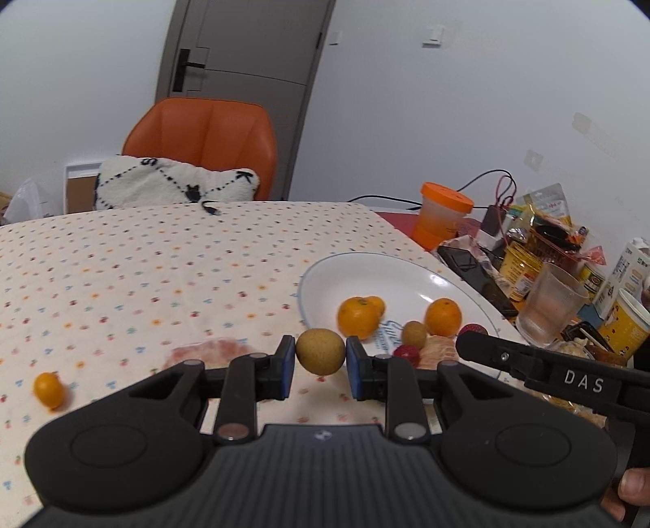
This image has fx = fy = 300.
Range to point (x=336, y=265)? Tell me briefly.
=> 32.0cm.
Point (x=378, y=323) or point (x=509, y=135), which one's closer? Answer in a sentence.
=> Point (x=378, y=323) is the nearer one.
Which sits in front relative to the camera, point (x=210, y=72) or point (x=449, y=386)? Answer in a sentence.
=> The nearer one is point (x=449, y=386).
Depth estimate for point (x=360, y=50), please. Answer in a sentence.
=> It's roughly 119.6cm from the lens.
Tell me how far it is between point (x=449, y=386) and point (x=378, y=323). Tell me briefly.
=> Around 18.3cm, point to point.
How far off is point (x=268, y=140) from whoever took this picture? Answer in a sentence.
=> It's roughly 79.7cm from the lens.
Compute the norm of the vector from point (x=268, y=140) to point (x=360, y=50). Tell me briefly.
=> Close to 89.4cm.
